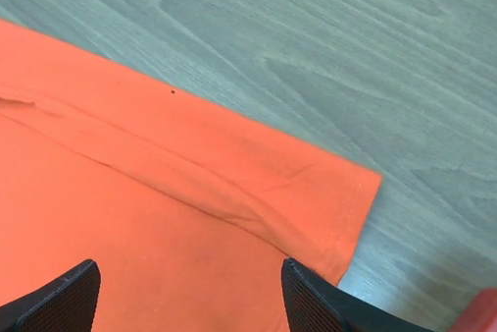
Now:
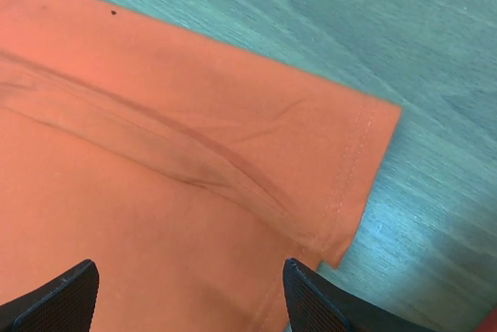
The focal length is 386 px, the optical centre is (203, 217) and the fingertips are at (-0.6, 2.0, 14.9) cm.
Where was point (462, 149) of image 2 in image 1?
[425, 208]
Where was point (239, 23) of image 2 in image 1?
[265, 107]
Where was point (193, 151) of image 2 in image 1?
[231, 194]
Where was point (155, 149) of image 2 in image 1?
[202, 189]
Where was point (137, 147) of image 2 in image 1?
[187, 187]
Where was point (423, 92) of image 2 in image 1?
[397, 166]
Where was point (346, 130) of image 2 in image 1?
[343, 188]
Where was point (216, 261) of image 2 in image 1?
[240, 284]
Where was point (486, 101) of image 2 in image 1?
[440, 175]
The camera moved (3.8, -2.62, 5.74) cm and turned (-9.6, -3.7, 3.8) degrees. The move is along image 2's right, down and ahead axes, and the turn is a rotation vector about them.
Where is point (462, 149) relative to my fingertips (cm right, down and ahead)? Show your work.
Same point in image 1: (425, 208)
Lens distortion: small
With the camera's turn undone = (425, 208) rotated by (9.6, 3.7, -3.8) degrees = (462, 124)
Disparity in y = 124 - 149 = -25 px
Pixels from centre = 124 - 217 = -93 px
Depth = (focal length × move down - pixels from centre × move ahead) / disparity = (386 × (-2.62) - (-93) × 5.74) / (-25) = (-1011.32 - (-533.82)) / (-25) = -477.5 / (-25) = 19.1 cm
Right of the camera ≈ 13.0 cm
Down from the camera ≈ -3.4 cm
From the fingertips = (right, down, depth) - fingertips = (13.0, -3.4, 19.1) - (-0.6, 2.0, 14.9) = (13.6, -5.4, 4.2) cm
Would closing now pinch that exact spot? no
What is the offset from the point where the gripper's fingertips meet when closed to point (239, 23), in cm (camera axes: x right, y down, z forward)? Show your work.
Same point in image 1: (265, 107)
Lens distortion: small
With the camera's turn undone = (265, 107) rotated by (9.6, 3.7, -3.8) degrees = (286, 26)
Disparity in x = 286 - 239 = 47 px
Pixels from centre = 286 - 203 = 83 px
Depth = (focal length × move right - pixels from centre × move ahead) / disparity = (386 × 3.8 - 83 × 5.74) / 47 = (1466.8 - 476.42) / 47 = 990.38 / 47 = 21.1 cm
Right of the camera = (x - centre x) × depth / focal length = (239 - 203) × 21.1 / 386 = 2.0 cm
Down from the camera = (y - centre y) × depth / focal length = (23 - 217) × 21.1 / 386 = -10.6 cm
From the fingertips = (right, down, depth) - fingertips = (2.0, -10.6, 21.1) - (-0.6, 2.0, 14.9) = (2.6, -12.6, 6.2) cm
Would closing now pinch that exact spot? no
